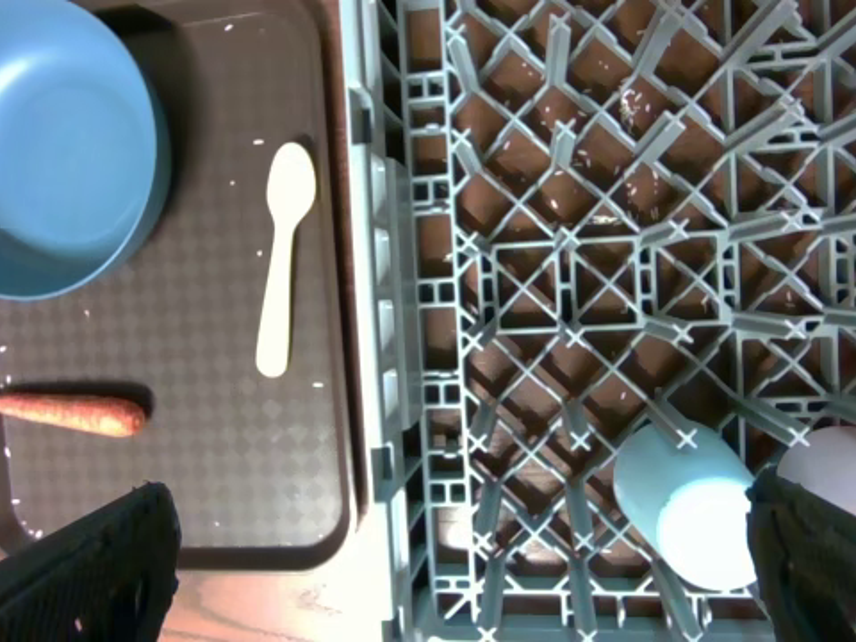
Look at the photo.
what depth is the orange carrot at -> 0.410 m
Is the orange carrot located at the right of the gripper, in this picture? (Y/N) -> N
